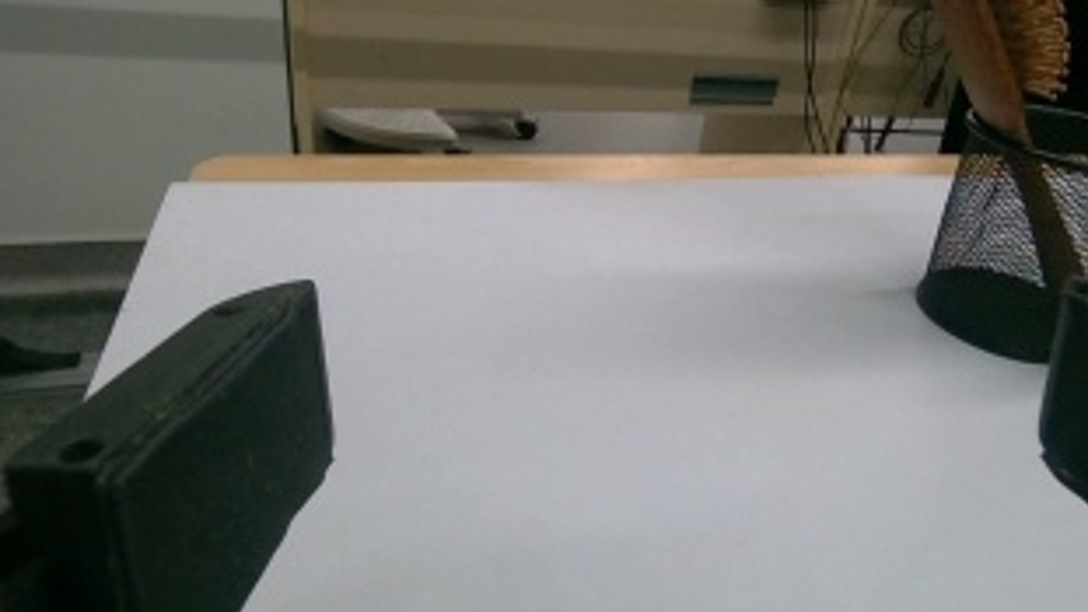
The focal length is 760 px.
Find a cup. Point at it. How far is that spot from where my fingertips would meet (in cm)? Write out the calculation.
Where the fingertips would meet: at (667, 312), depth ≈ 11.4 cm
Cup: at (1058, 194), depth ≈ 31.7 cm
Forward = object depth - fingertip depth = 31.7 - 11.4 = 20.3 cm
Right of the fingertips ≈ 18.1 cm
Down from the fingertips ≈ -3.6 cm
Total distance = √(forward² + right² + down²) = √(20.3² + 18.1² + (-3.6)²) = 27.4 cm
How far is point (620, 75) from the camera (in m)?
1.580
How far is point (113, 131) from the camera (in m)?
1.290
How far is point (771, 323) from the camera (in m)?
0.353
